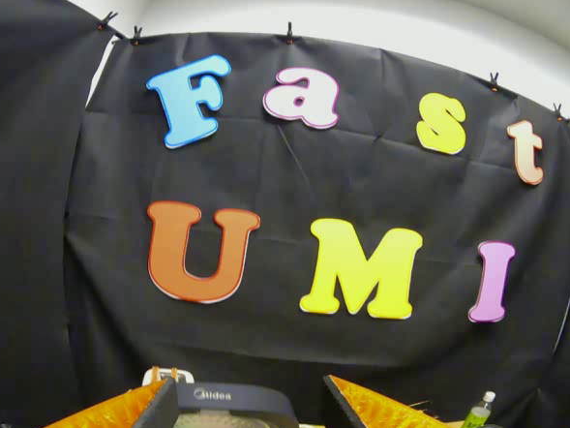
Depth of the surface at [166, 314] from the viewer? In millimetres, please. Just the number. 763
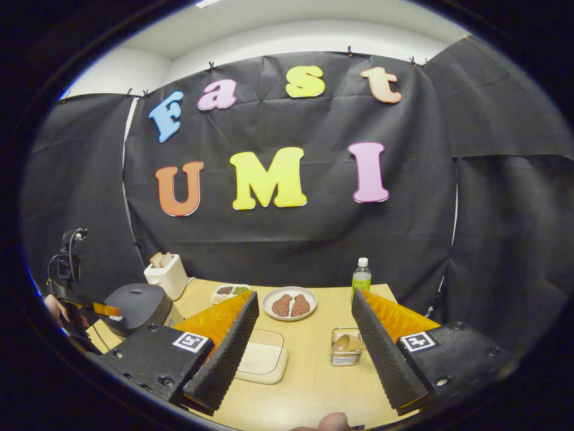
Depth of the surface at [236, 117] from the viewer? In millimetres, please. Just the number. 847
